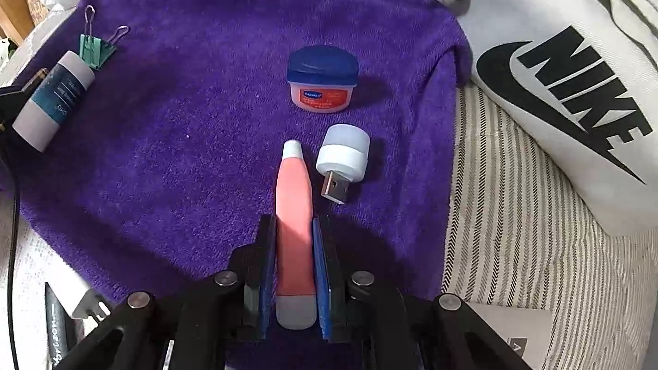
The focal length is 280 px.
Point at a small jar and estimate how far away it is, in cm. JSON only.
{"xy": [323, 73], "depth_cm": 13.5}
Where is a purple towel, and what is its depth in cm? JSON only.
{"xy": [158, 178], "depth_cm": 14.6}
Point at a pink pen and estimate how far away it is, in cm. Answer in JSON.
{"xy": [297, 292], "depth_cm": 10.0}
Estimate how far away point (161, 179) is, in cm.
14.5
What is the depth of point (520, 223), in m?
0.127
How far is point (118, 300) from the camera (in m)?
0.086
